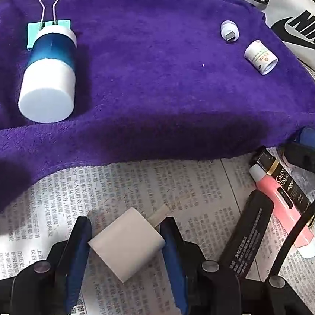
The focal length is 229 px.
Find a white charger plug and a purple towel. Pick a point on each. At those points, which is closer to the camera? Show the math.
White charger plug: pixel (129, 244), depth ≈ 9.8 cm
Purple towel: pixel (147, 93), depth ≈ 17.1 cm
Comparison: 9.8 < 17.1
Closer to the camera: white charger plug
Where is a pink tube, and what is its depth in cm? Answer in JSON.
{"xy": [283, 212], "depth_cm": 13.2}
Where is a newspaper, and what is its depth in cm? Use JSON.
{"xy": [129, 186], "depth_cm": 14.1}
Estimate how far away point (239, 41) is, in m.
0.239
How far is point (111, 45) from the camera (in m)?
0.194
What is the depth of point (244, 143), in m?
0.149
